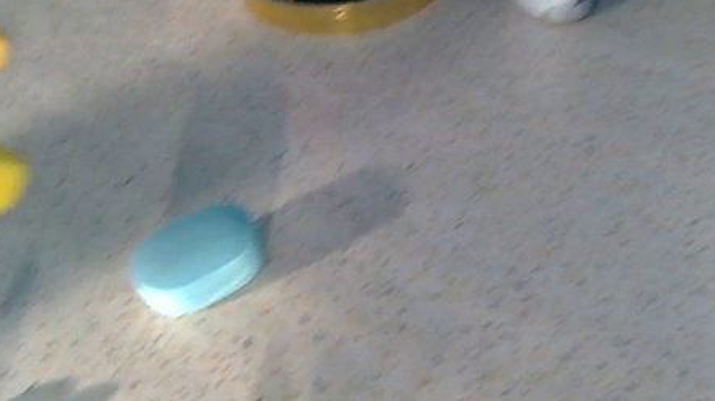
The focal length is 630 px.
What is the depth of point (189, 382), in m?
0.27
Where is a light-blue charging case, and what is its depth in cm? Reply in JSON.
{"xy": [202, 256], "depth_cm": 27.7}
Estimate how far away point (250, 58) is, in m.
0.41
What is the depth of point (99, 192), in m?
0.35
